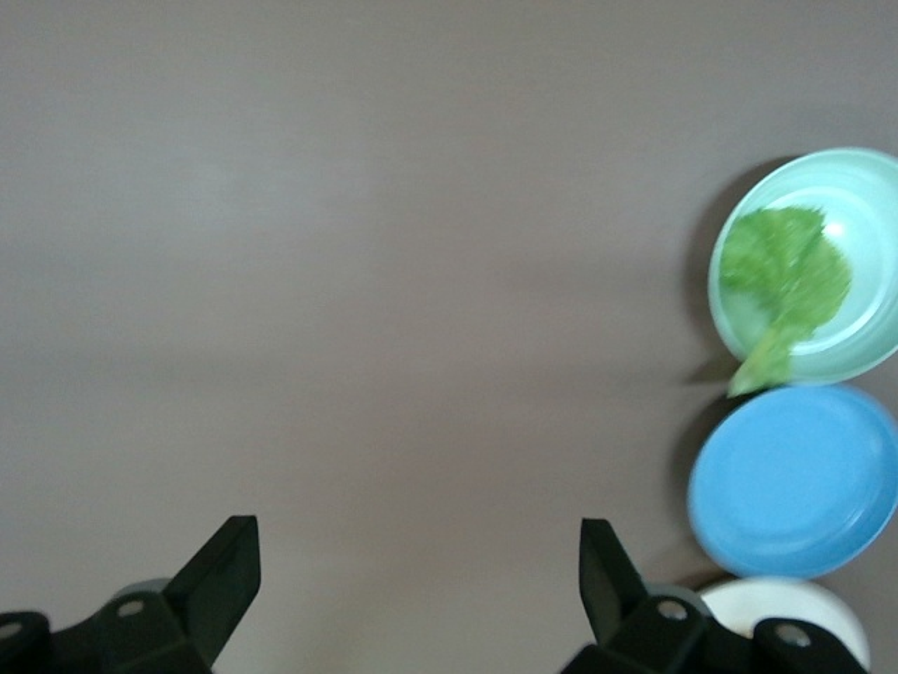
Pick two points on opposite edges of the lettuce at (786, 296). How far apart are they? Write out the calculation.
Real size: about 14.1 cm
Endpoints: (779, 209), (792, 367)
Size in pixels = sqrt((792 - 779)^2 + (367 - 209)^2) = 159 px
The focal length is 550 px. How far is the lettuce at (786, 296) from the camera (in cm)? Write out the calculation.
Distance from the camera = focal length * real size / size in pixels = 550 * 14.1 / 159 = 48.8 cm
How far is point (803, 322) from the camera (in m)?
0.476
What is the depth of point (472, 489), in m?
0.527
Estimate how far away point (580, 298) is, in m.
0.488
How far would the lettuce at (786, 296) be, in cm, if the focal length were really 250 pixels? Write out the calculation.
Distance from the camera = focal length * real size / size in pixels = 250 * 14.1 / 159 = 22.2 cm
